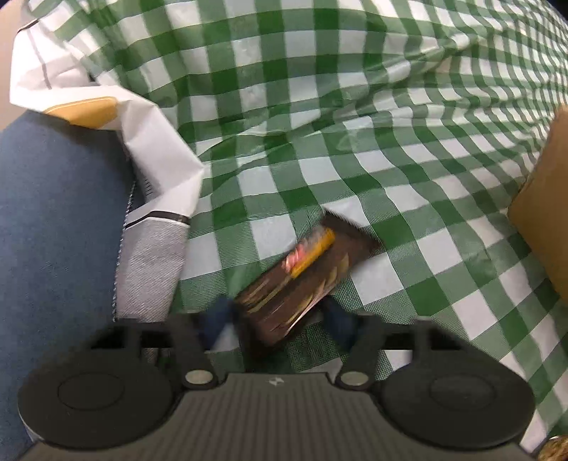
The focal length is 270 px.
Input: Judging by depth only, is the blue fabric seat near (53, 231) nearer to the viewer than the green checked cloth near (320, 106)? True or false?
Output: true
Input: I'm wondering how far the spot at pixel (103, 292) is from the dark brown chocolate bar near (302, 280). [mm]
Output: about 127 millimeters
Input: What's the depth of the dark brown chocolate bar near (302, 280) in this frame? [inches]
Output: about 5.9 inches
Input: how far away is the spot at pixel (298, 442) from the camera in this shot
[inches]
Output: about 1.6 inches
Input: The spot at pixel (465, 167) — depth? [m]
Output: about 0.237 meters
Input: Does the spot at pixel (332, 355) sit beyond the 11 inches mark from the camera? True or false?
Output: false
